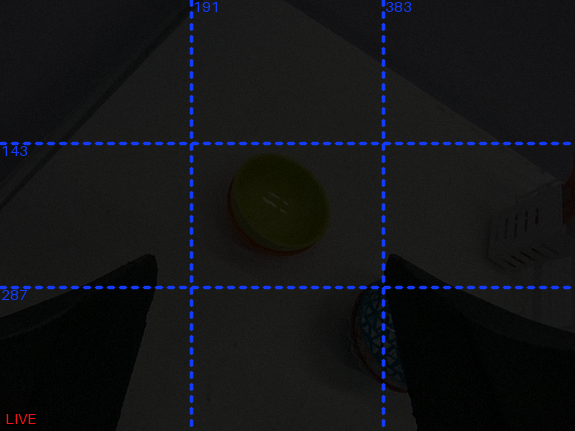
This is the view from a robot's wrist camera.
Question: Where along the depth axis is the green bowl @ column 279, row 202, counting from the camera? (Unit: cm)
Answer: 43.6 centimetres

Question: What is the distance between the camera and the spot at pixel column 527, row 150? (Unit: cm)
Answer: 70.4 centimetres

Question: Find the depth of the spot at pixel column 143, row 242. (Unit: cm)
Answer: 39.3 centimetres

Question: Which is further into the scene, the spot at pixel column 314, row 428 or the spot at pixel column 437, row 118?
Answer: the spot at pixel column 437, row 118

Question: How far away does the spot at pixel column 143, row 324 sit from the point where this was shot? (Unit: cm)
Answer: 14.2 centimetres

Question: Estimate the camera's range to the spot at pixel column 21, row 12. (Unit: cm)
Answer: 33.5 centimetres

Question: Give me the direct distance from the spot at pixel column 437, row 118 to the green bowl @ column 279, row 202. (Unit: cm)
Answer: 37.3 centimetres

